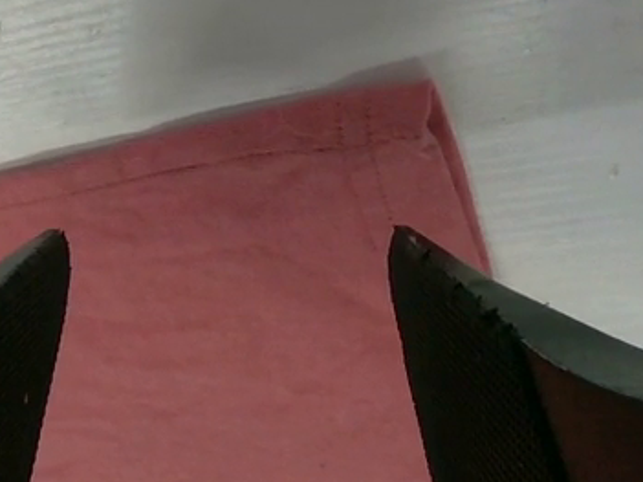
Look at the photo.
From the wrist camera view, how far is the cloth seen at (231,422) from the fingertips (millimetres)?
The gap is 111 millimetres.
